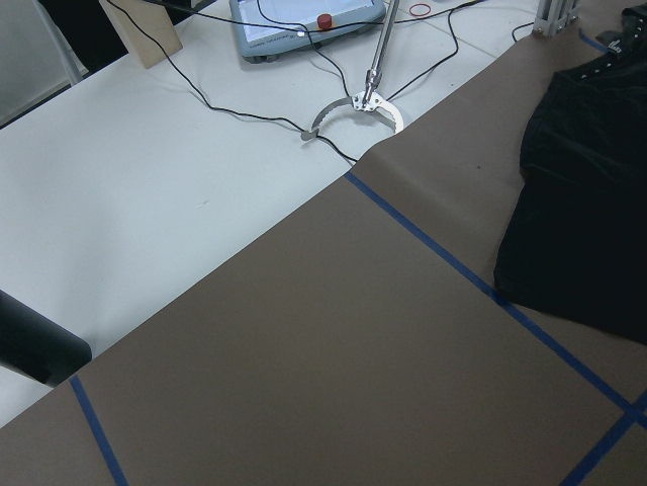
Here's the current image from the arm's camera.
A string stretched from point 152,126 to point 251,266 would measure 47.8 cm.
In the depth comparison of point 198,60 and point 251,266, the closer one is point 251,266.
The estimated depth of point 526,86 from the camera is 64.6 cm.
Taking depth into account, point 166,436 and point 439,124 are 50.1 cm apart.
Point 439,124 sits 63.3 cm from the camera.
The camera is separated from point 166,436 by 47.5 cm.
